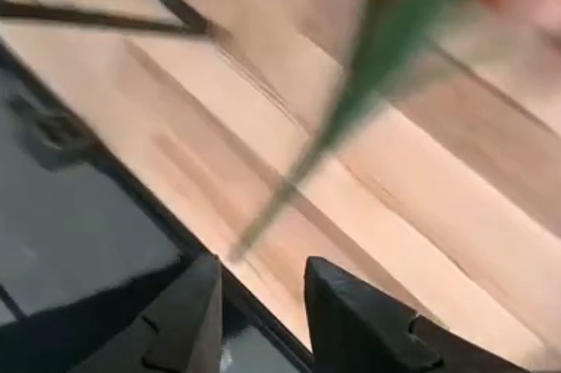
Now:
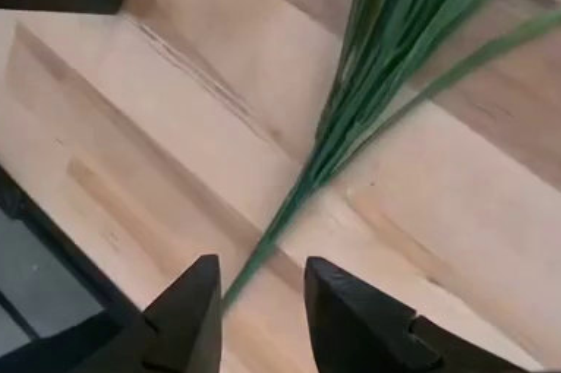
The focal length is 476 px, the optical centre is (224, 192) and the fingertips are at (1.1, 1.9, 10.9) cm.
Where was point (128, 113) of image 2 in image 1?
[205, 104]
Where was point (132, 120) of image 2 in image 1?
[207, 109]
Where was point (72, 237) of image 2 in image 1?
[149, 185]
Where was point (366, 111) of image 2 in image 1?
[357, 107]
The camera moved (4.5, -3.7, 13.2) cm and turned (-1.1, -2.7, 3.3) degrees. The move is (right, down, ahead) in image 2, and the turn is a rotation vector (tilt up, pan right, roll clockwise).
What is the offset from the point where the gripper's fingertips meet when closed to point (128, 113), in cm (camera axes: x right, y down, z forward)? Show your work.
In image 1: (205, 104)
Lens distortion: small
Without the rotation = (205, 104) rotated by (1.1, 2.7, -3.3) degrees = (222, 95)
Disparity in x = 222 − 128 = 94 px
Pixels from centre = 222 − 224 = -2 px
Depth = (focal length × move right − pixels from centre × move ahead) ÷ disparity = (476 × 4.5 − (-2) × 13.2) ÷ 94 = (2142 − (-26.4)) ÷ 94 = 2168.4 ÷ 94 = 23.1 cm
Right of the camera = (x − centre x) × depth ÷ focal length = (128 − 224) × 23.1 ÷ 476 = -4.7 cm
Down from the camera = (y − centre y) × depth ÷ focal length = (113 − 192) × 23.1 ÷ 476 = -3.8 cm
Offset = (right, down, depth) − fingertips = (-4.7, -3.8, 23.1) − (1.1, 1.9, 10.9) = (-5.8, -5.7, 12.2) cm
Would the fingertips close on that exact spot? no
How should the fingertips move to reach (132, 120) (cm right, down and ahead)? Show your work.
In image 1: (207, 109)
Lens distortion: small
Without the rotation = (207, 109) rotated by (1.1, 2.7, -3.3) degrees = (224, 100)
Disparity in x = 224 − 132 = 92 px
Pixels from centre = 224 − 224 = 0 px
Depth = (focal length × move right − pixels from centre × move ahead) ÷ disparity = (476 × 4.5 − 0 × 13.2) ÷ 92 = (2142 − 0) ÷ 92 = 2142 ÷ 92 = 23.3 cm
Right of the camera = (x − centre x) × depth ÷ focal length = (132 − 224) × 23.3 ÷ 476 = -4.5 cm
Down from the camera = (y − centre y) × depth ÷ focal length = (120 − 192) × 23.3 ÷ 476 = -3.5 cm
Offset = (right, down, depth) − fingertips = (-4.5, -3.5, 23.3) − (1.1, 1.9, 10.9) = (-5.6, -5.4, 12.4) cm
Would the fingertips close on that exact spot? no
